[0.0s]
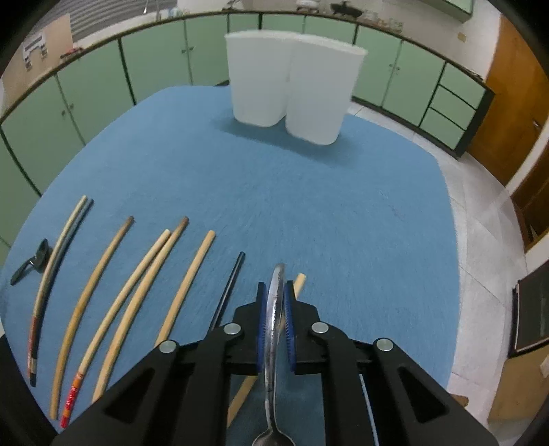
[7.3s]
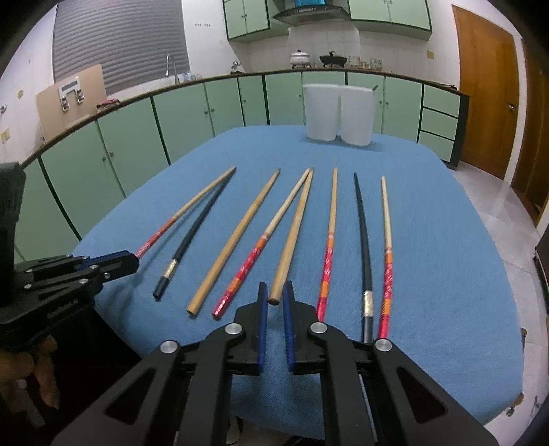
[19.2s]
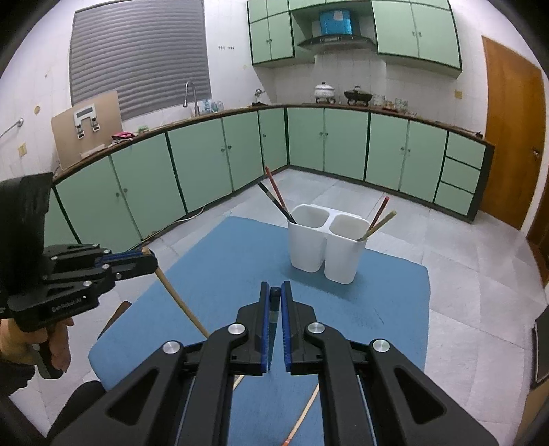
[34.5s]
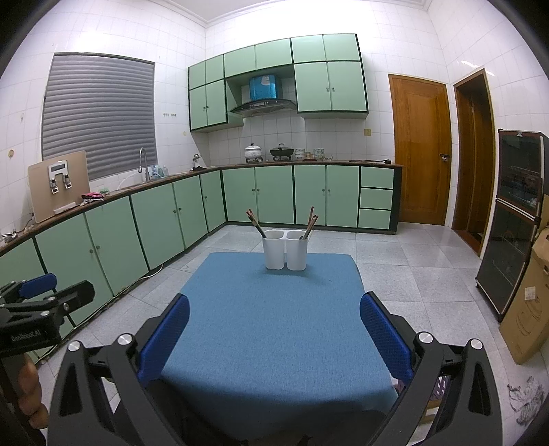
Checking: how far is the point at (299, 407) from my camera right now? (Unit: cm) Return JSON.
{"answer_cm": 28.6}
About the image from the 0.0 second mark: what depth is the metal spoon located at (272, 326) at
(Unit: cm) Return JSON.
{"answer_cm": 12.1}
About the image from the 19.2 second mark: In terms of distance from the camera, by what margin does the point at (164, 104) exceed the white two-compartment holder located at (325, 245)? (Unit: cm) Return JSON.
{"answer_cm": 112.7}
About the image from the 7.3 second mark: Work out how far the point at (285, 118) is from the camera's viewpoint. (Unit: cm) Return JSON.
{"answer_cm": 212.4}
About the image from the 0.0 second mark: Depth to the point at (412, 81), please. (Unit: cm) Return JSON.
{"answer_cm": 103.7}
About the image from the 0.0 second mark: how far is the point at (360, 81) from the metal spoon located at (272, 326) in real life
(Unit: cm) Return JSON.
{"answer_cm": 193.7}
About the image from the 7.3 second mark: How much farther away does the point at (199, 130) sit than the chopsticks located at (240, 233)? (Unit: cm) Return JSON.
{"answer_cm": 130.6}
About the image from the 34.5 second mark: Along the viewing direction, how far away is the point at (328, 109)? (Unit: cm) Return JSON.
{"answer_cm": 194.0}
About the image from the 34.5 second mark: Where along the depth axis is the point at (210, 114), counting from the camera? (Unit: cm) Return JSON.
{"answer_cm": 239.7}
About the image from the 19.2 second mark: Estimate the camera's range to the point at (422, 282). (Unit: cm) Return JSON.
{"answer_cm": 37.5}
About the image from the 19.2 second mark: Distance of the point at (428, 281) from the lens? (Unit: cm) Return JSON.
{"answer_cm": 37.6}
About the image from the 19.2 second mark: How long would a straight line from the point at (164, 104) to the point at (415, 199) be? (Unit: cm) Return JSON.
{"answer_cm": 251.6}
